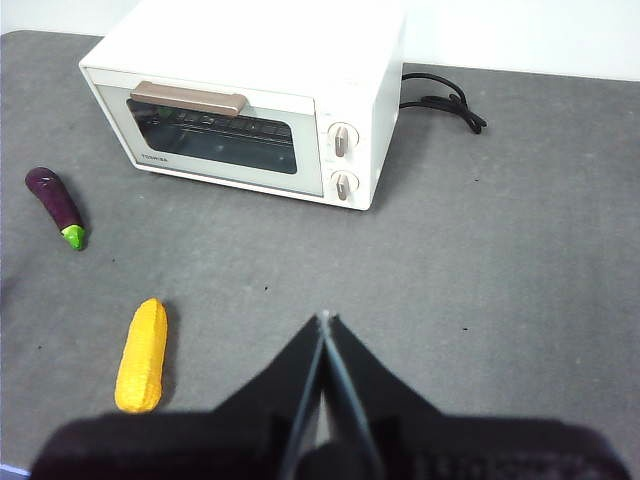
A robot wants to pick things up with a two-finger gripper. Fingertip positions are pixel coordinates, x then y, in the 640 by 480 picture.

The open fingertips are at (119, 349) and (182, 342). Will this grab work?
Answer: Yes

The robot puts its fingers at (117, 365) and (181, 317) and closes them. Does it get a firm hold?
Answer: Yes

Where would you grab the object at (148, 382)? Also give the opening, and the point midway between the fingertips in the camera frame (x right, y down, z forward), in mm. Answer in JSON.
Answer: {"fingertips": [[116, 360], [181, 359]], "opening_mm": 74, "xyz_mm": [-203, 138, 513]}

